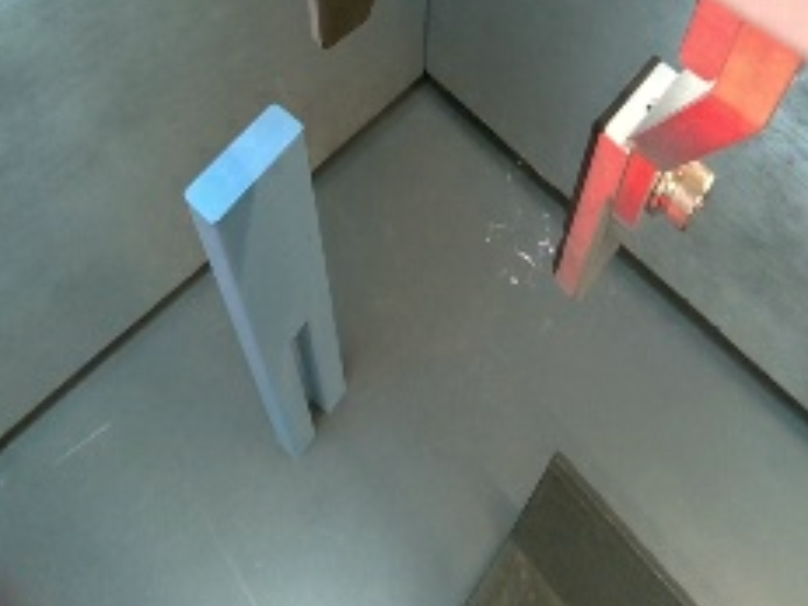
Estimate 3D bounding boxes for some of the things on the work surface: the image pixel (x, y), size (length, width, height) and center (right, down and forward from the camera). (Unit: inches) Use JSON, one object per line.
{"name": "blue slotted block", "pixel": [253, 211], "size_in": [1.6, 1.2, 5.9], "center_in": [-2.0, 0.0, 9.4]}

